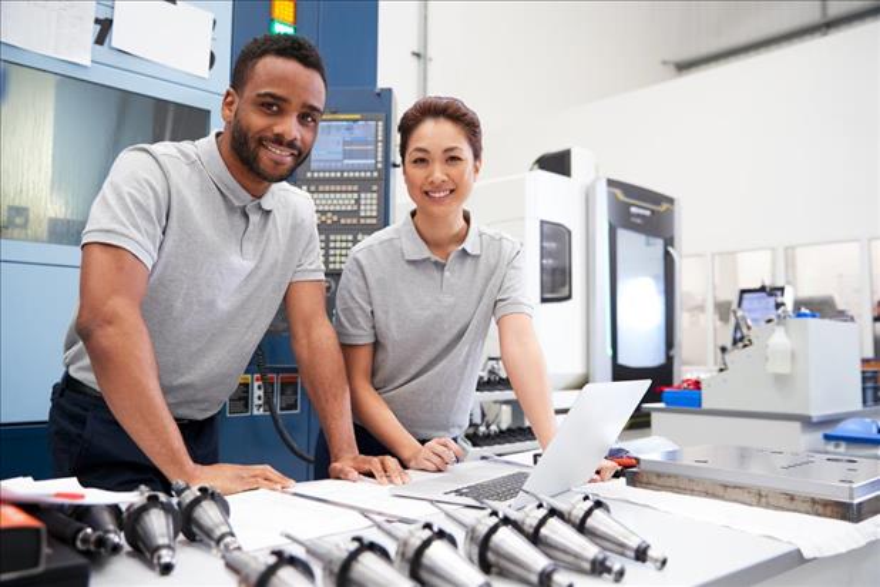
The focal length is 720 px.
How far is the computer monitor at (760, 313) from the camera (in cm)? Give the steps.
Edge pixels: (732, 324), (792, 288)
Real size ≈ 32.8 cm
Size in the image = √((792 − 732)² + (324 − 288)²) = 70 px
Depth = focal length × real size ÷ size in the image = 720 × 32.8 ÷ 70 = 337.4 cm
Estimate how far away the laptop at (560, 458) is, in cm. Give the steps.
Edge pixels: (428, 499), (650, 380)
Real size ≈ 37.2 cm
Size in the image = √((650 − 428)² + (499 − 380)²) = 252 px
Depth = focal length × real size ÷ size in the image = 720 × 37.2 ÷ 252 = 106.3 cm
